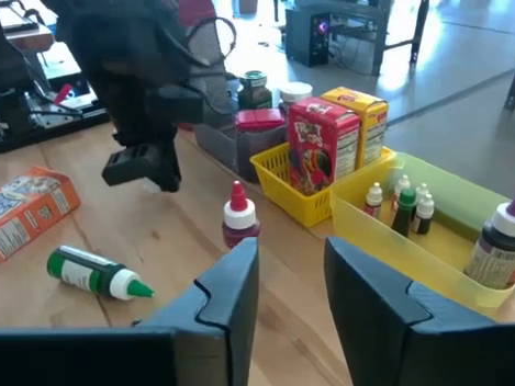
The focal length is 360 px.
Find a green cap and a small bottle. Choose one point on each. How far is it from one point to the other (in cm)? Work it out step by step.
Green cap: pixel (138, 290), depth ≈ 33.5 cm
Small bottle: pixel (99, 275), depth ≈ 33.6 cm
Gap in the image plane ≈ 4.0 cm
Depth gap = 33.6 − 33.5 = 0.1 cm
Total distance = √(gap in the image plane² + depth gap²) = √(4.0² + 0.1²) = 4.0 cm
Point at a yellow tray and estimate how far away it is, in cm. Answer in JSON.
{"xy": [428, 257], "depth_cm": 29.5}
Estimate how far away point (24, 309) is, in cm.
34.5
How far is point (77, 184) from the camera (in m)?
0.522
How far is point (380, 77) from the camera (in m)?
3.275
